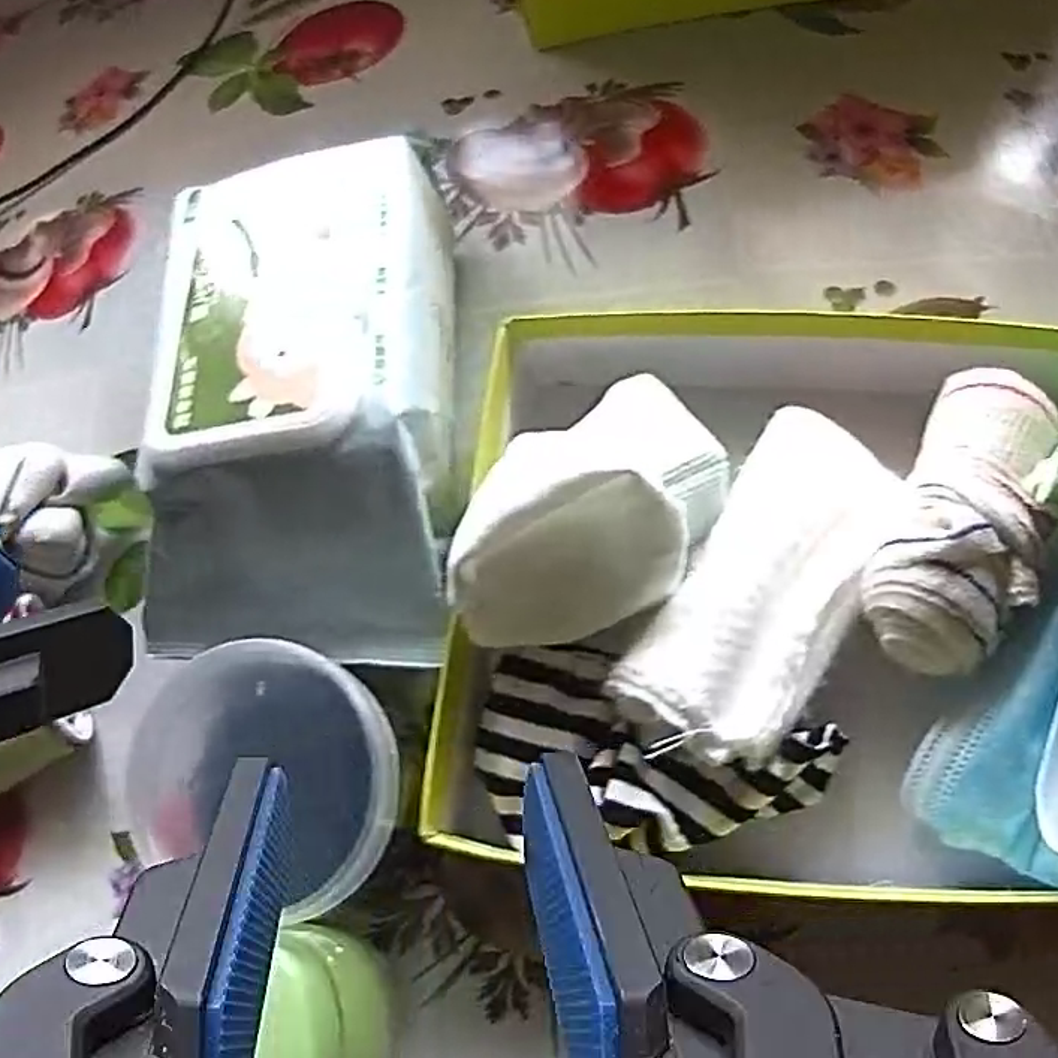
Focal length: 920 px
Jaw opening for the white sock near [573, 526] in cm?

5.1

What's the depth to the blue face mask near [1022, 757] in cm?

18.2

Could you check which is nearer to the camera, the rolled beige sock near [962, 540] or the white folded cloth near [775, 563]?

rolled beige sock

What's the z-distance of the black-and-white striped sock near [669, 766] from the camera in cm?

21.2

